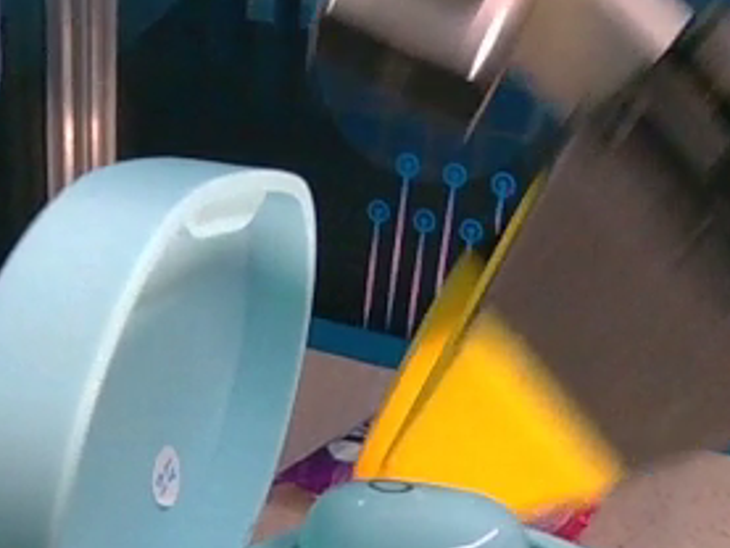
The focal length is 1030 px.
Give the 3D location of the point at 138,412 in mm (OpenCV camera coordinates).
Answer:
(-17, 10, 76)

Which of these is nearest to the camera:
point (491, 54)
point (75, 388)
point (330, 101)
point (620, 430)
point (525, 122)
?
point (75, 388)

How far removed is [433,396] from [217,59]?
2.186ft

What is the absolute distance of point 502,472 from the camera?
16.8 cm

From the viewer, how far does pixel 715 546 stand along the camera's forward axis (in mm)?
552

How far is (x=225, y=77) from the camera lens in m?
0.803

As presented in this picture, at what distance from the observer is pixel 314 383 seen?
2.288ft

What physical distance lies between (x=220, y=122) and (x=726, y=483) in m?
0.460

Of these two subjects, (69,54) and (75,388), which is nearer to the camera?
(75,388)

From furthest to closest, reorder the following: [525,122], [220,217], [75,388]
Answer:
[525,122] > [220,217] > [75,388]

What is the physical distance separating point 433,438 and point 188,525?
8.9cm

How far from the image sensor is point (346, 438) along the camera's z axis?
56.4cm

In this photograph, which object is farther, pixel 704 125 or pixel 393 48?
pixel 393 48

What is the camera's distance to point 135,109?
0.840 metres

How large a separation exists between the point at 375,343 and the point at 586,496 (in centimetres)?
63.1

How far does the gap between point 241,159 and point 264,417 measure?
731 mm

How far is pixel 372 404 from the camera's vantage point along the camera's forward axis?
2.215 feet

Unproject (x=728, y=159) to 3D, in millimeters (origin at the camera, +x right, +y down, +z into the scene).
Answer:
(62, -19, 175)

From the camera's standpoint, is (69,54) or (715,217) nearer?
(715,217)

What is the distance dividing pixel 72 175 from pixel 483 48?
683 millimetres

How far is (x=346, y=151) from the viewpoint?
782mm

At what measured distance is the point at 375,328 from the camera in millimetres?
816

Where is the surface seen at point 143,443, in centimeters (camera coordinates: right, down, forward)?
(-1.7, 1.3, 7.8)
